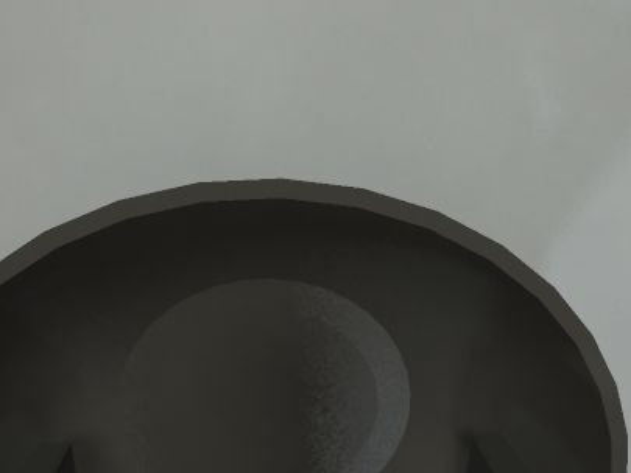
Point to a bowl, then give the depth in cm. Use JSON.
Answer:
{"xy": [256, 372], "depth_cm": 12.7}

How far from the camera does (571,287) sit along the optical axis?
0.131m

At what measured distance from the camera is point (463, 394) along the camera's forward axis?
0.123m

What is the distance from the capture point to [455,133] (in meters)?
0.115

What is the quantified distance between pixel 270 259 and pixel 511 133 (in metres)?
0.061

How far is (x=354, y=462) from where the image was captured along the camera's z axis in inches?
5.49

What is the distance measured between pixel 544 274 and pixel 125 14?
0.114 meters

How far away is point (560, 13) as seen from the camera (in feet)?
0.356

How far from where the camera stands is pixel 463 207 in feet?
0.398

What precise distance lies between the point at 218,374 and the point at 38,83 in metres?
0.079

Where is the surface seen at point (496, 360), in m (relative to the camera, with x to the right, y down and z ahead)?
(0.039, 0.027, 0.111)

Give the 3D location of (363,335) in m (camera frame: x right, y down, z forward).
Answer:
(0.012, 0.025, 0.126)

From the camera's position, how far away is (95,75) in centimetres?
10.4

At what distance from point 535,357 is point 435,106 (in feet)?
0.184

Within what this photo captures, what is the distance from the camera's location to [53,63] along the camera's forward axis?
0.102 meters
